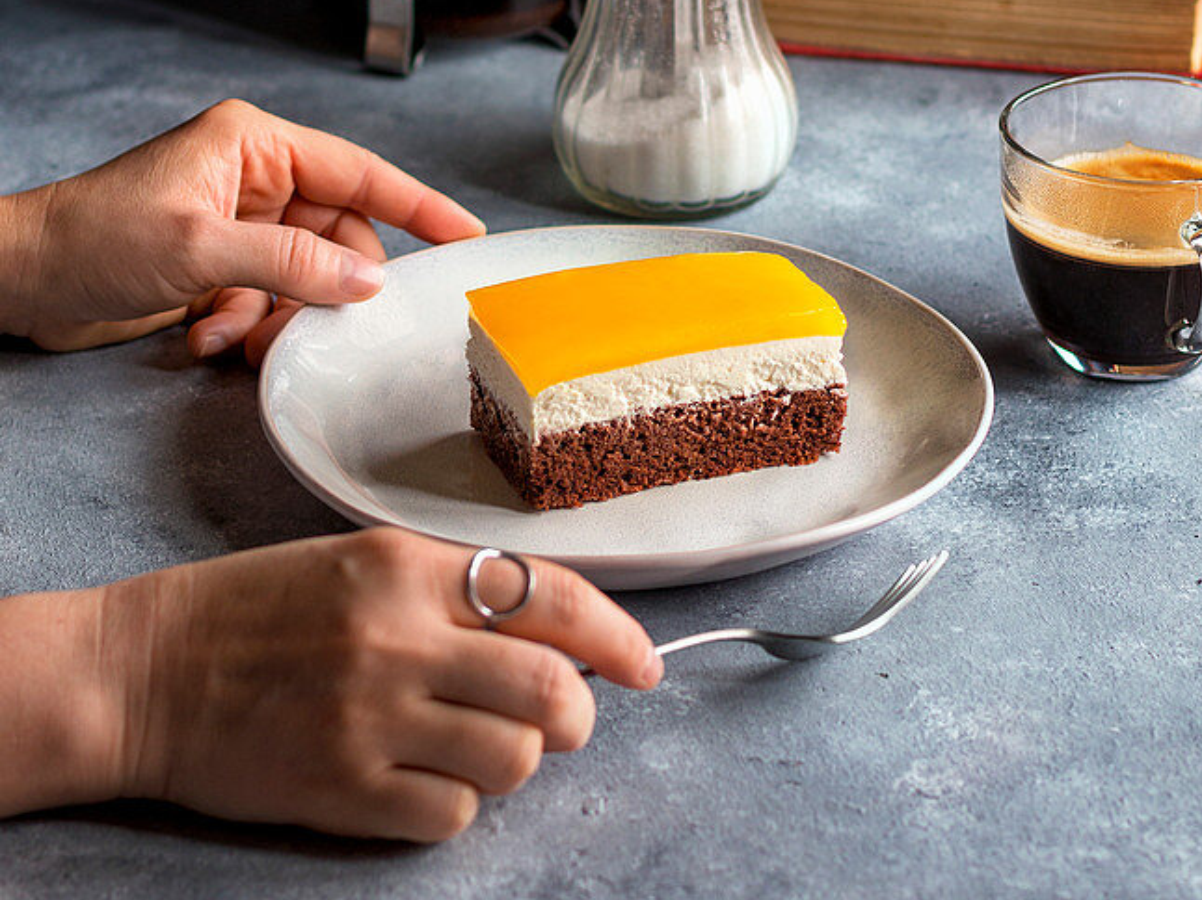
The real-world distance between pixel 281,77 and the cake slice at pixel 654,372 is approximately 30.3 centimeters.
The camera is separated from the white ceramic plate by 88.7 centimeters.
The straight-line distance between pixel 216,34 and the white ceramic plate at pixel 672,534 is 36.5 centimeters.
